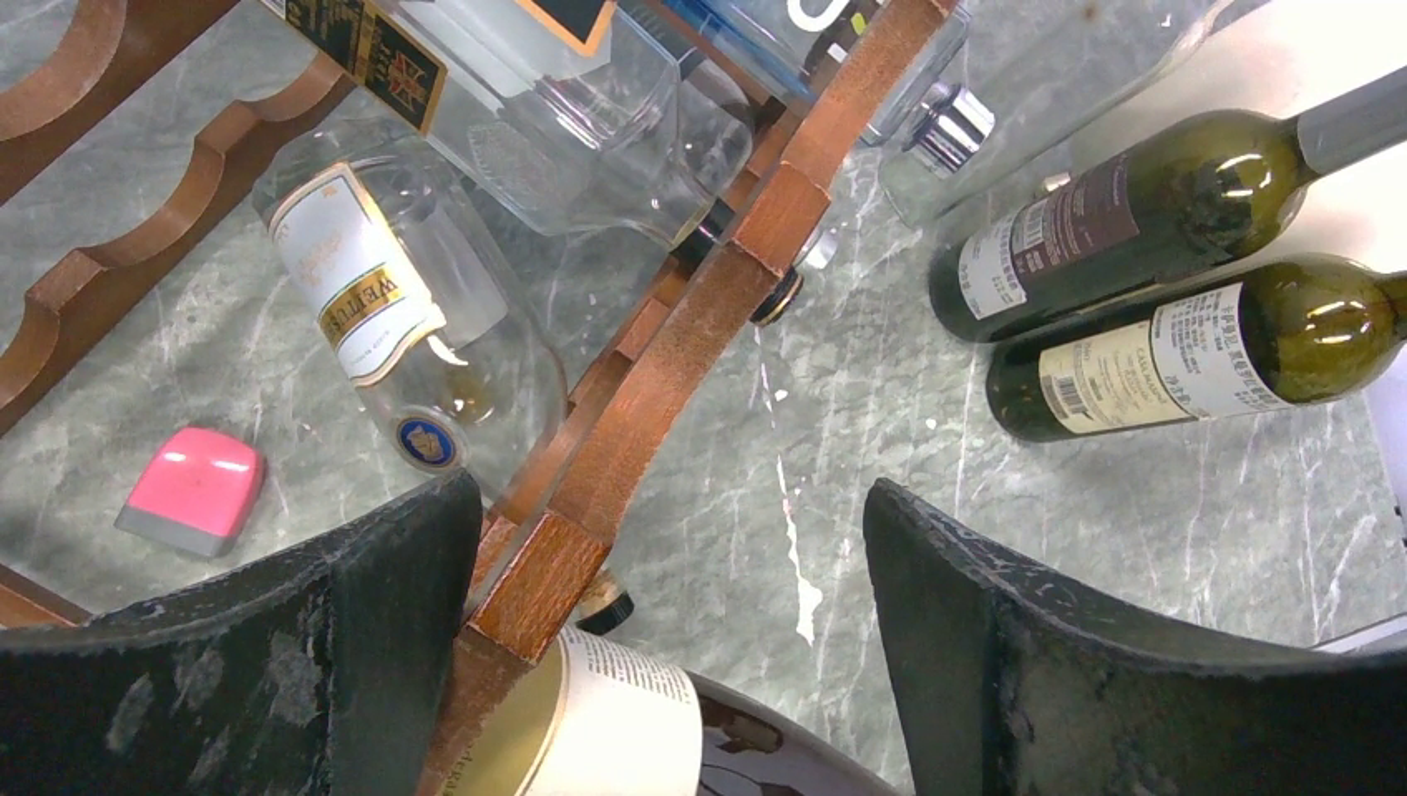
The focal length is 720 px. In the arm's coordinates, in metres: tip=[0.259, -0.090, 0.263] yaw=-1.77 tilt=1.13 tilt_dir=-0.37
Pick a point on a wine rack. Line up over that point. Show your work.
Wine rack: pixel (545, 551)
Where the gripper would land: (522, 525)
Error right in the image ≈ -0.025 m (as if seen from straight overhead; perspective puts the point's pixel right of the landing spot)
Error up in the image ≈ -0.014 m
Image right, in the arm's axes = (cos(yaw), sin(yaw)) = (cos(-1.77), sin(-1.77)) = (-0.198, -0.980)
Image up, in the arm's axes = (-sin(yaw), cos(yaw)) = (0.980, -0.198)
Move = error right × image right + error up × image up = -0.025 × (-0.198, -0.980) + (-0.014) × (0.980, -0.198) = (-0.009, 0.027) m
Target = tip + move = (0.259, -0.090) + (-0.009, 0.027) = (0.250, -0.063) m
Distance to move = √((-0.009)² + 0.027²) = 0.028 m
Lined up to begin with (within 0.02 m)? 0.028 ≥ 0.02, so no
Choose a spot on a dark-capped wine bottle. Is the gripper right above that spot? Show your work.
Dark-capped wine bottle: pixel (613, 725)
Where the gripper would land: (522, 525)
Error right in the image ≈ 0.005 m
Error up in the image ≈ -0.060 m
Image right, in the arm's axes = (cos(yaw), sin(yaw)) = (cos(-1.77), sin(-1.77)) = (-0.198, -0.980)
Image up, in the arm's axes = (-sin(yaw), cos(yaw)) = (0.980, -0.198)
Move = error right × image right + error up × image up = 0.005 × (-0.198, -0.980) + (-0.060) × (0.980, -0.198) = (-0.060, 0.007) m
Target = tip + move = (0.259, -0.090) + (-0.060, 0.007) = (0.199, -0.083) m
Distance to move = √((-0.060)² + 0.007²) = 0.060 m
Lined up (within 0.02 m)? 0.060 ≥ 0.02, so no
